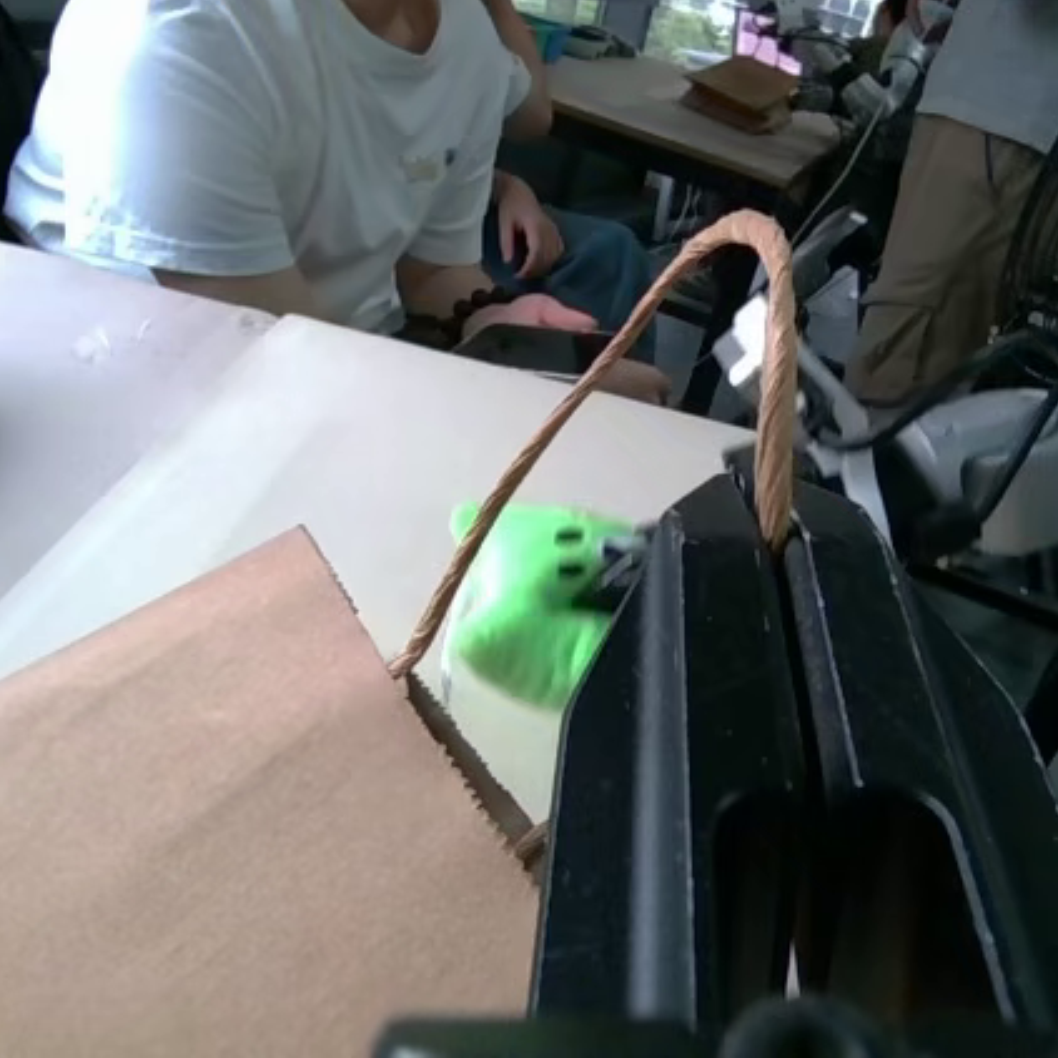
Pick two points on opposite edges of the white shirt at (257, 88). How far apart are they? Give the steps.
Real span ≈ 36.5 cm
Edge pixels: (59, 30), (492, 158)
Apparent span = √((492 − 59)² + (158 − 30)²) = 452 px
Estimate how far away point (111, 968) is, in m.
0.140
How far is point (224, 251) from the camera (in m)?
0.729
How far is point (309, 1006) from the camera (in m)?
0.133
